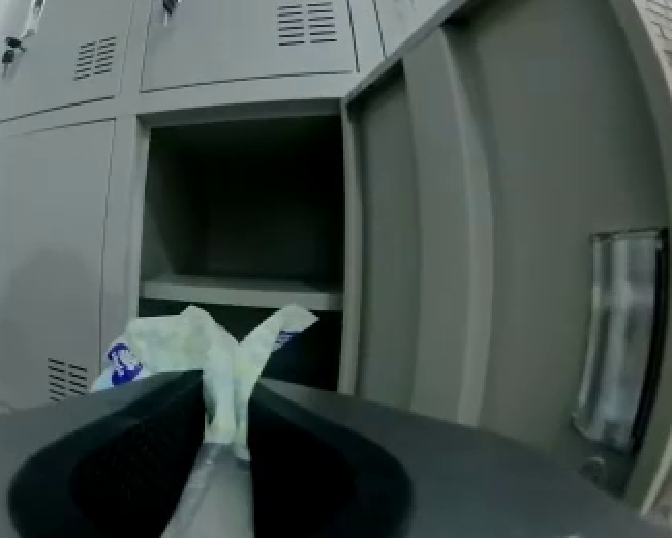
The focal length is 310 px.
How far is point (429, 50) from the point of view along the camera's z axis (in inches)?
7.72

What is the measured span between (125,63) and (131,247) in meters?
0.25

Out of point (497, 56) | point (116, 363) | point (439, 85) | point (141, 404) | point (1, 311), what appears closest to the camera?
point (141, 404)

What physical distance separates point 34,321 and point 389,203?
0.45 metres

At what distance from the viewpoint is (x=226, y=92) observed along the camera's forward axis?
0.973 ft

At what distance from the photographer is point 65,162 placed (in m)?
0.28

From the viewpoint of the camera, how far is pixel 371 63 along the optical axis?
1.013ft

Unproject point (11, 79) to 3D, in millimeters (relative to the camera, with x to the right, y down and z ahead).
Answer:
(-497, -300, 259)

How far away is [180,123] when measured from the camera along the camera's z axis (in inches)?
12.31

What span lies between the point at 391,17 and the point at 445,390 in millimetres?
374

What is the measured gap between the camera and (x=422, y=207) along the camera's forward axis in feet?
0.75

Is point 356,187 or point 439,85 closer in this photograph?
point 439,85

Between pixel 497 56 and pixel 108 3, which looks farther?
pixel 108 3

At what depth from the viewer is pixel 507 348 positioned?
0.19 meters

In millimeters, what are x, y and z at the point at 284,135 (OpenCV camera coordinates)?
(-63, -179, 395)

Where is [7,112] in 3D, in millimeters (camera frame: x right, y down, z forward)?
(-488, -235, 262)

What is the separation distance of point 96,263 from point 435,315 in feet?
1.15

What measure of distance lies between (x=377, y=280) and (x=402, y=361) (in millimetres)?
77

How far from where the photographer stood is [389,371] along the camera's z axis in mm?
279

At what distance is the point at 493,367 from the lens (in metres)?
0.19

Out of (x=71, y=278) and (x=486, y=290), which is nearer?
(x=486, y=290)

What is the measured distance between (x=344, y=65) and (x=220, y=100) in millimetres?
144

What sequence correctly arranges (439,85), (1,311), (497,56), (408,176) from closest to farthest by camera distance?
(497,56), (439,85), (408,176), (1,311)
